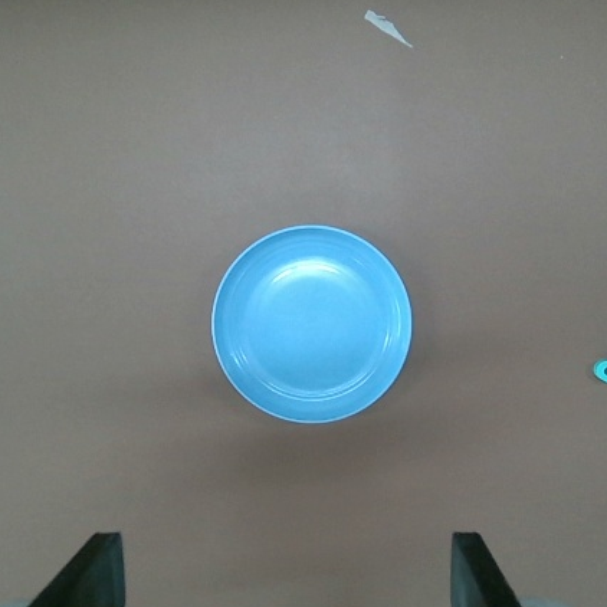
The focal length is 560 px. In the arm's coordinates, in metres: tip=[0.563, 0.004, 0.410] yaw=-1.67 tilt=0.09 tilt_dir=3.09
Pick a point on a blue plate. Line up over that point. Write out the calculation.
Blue plate: pixel (311, 321)
Where the gripper would land: (312, 323)
Error right in the image ≈ 0.000 m
Error up in the image ≈ 0.002 m
Image right, in the arm's axes = (cos(yaw), sin(yaw)) = (cos(-1.67), sin(-1.67)) = (-0.099, -0.995)
Image up, in the arm's axes = (-sin(yaw), cos(yaw)) = (0.995, -0.099)
Move = error right * image right + error up * image up = 0.000 * (-0.099, -0.995) + 0.002 * (0.995, -0.099) = (0.002, 0.000) m
Target = tip + move = (0.563, 0.004) + (0.002, 0.000) = (0.565, 0.004) m
Distance to move = sqrt(0.002^2 + 0.000^2) = 0.002 m
Lined up before moving (within 0.02 m)? 0.002 < 0.02, so yes
